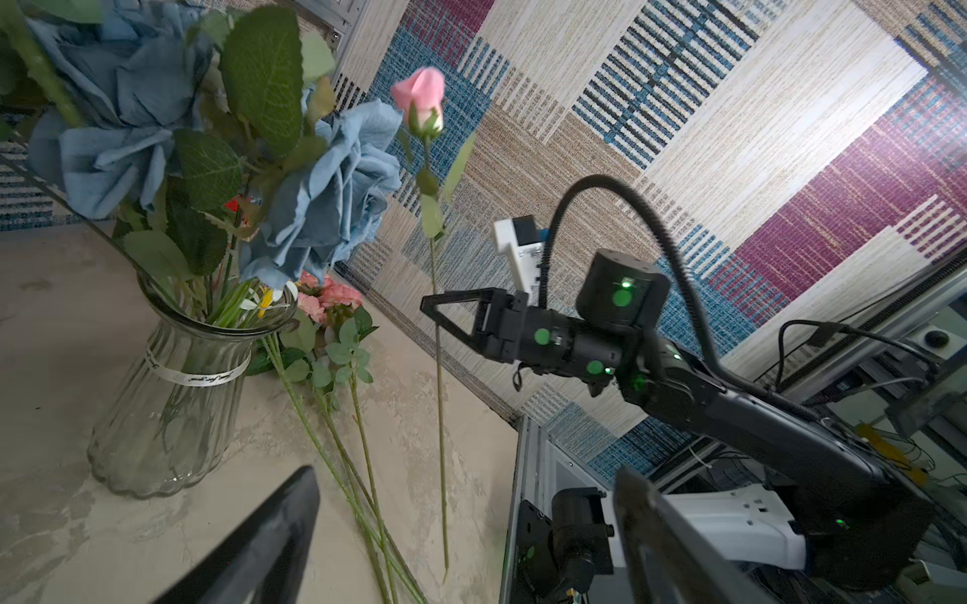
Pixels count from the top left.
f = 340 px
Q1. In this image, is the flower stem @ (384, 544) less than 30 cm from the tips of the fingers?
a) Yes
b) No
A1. b

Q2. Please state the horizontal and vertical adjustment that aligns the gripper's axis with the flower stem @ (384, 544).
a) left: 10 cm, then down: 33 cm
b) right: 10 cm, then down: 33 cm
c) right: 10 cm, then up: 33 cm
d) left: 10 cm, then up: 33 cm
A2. a

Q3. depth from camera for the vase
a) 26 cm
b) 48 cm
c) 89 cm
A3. a

